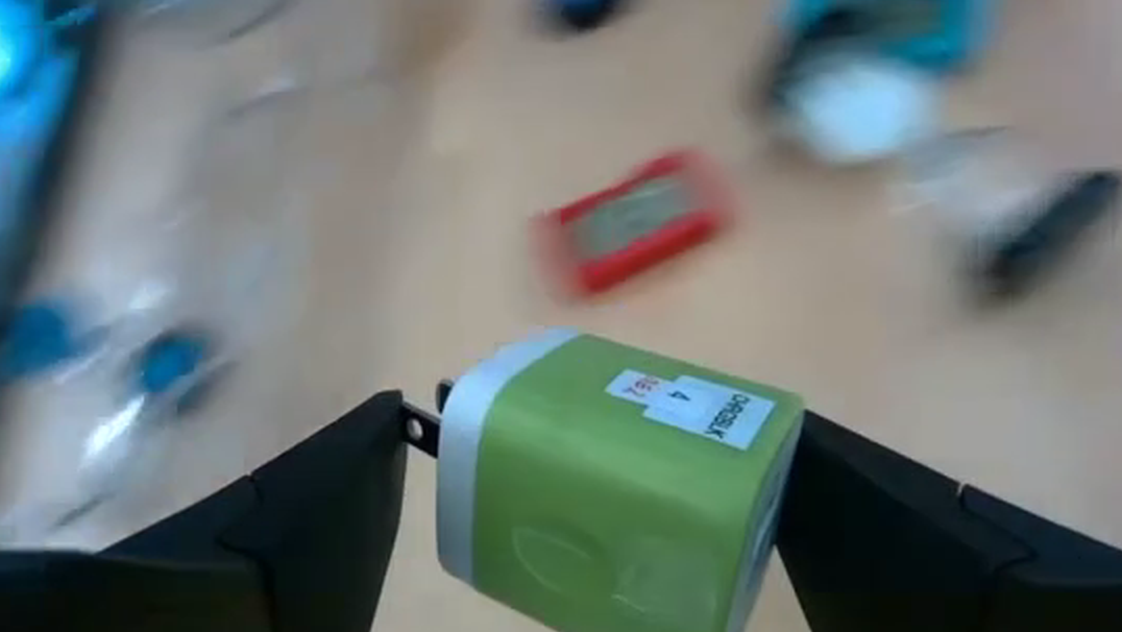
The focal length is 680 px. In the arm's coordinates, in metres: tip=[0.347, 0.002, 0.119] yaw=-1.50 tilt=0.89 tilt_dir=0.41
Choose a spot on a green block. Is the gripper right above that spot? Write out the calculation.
Green block: pixel (614, 499)
Going straight down, the gripper lands at: (579, 425)
Error right in the image ≈ 0.012 m
Error up in the image ≈ -0.018 m
Image right, in the arm's axes = (cos(yaw), sin(yaw)) = (cos(-1.50), sin(-1.50)) = (0.071, -0.997)
Image up, in the arm's axes = (-sin(yaw), cos(yaw)) = (0.997, 0.071)
Move = error right × image right + error up × image up = 0.012 × (0.071, -0.997) + (-0.018) × (0.997, 0.071) = (-0.017, -0.013) m
Goal = tip + move = (0.347, 0.002) + (-0.017, -0.013) = (0.330, -0.011) m
Length of the move = √((-0.017)² + (-0.013)²) = 0.021 m
Lined up (within 0.02 m)? 0.021 ≥ 0.02, so no
